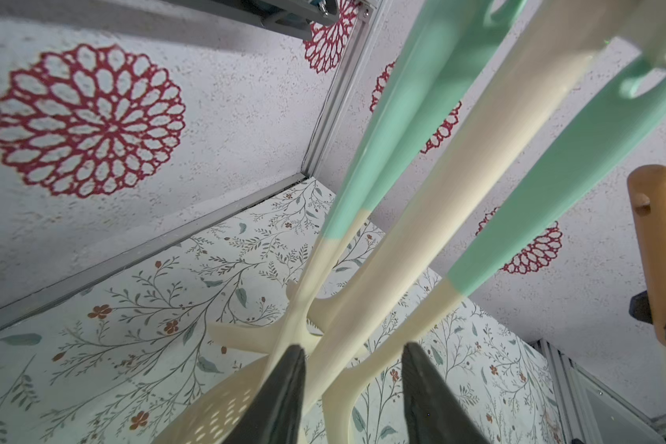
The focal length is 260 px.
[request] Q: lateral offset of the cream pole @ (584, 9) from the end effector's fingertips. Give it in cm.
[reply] Estimate: 4.9 centimetres right.
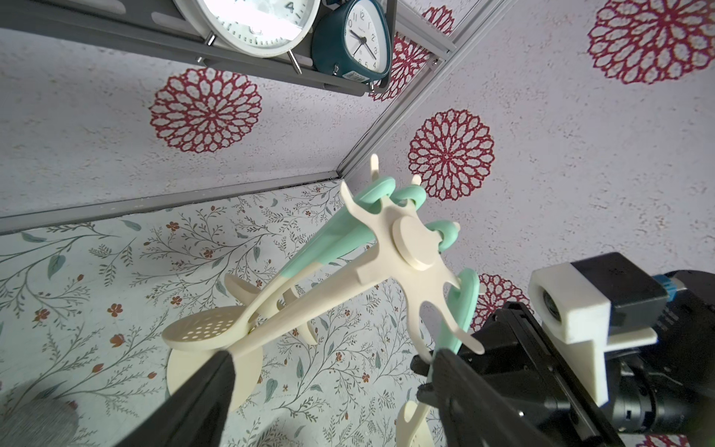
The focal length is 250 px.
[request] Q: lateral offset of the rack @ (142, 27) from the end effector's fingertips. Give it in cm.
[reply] Estimate: 13.0 centimetres left.
